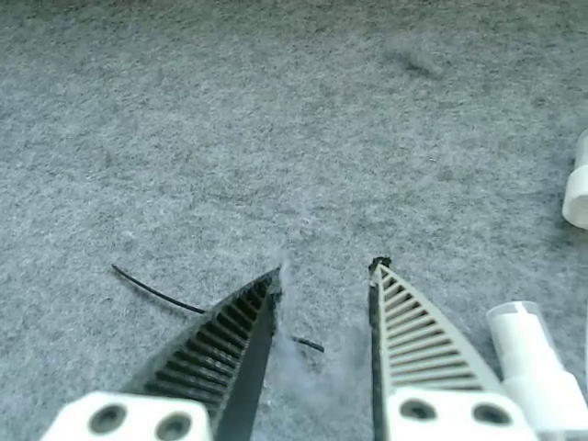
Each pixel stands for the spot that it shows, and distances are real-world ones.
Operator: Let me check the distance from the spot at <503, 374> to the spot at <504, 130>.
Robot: They're about 11.8 centimetres apart.
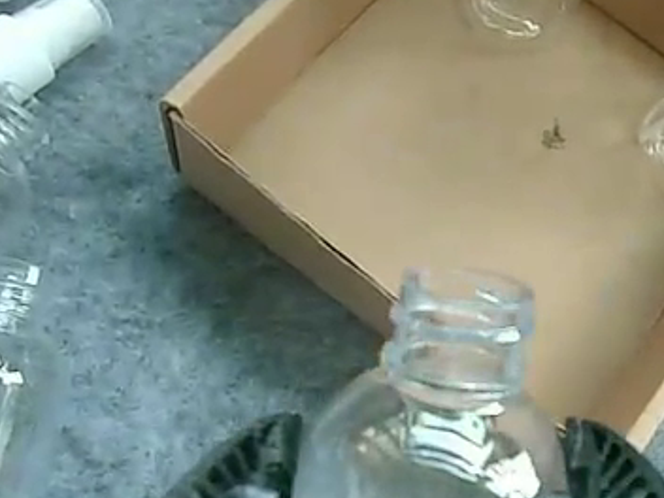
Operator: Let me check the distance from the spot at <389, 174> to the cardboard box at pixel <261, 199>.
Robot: They're about 5.7 centimetres apart.
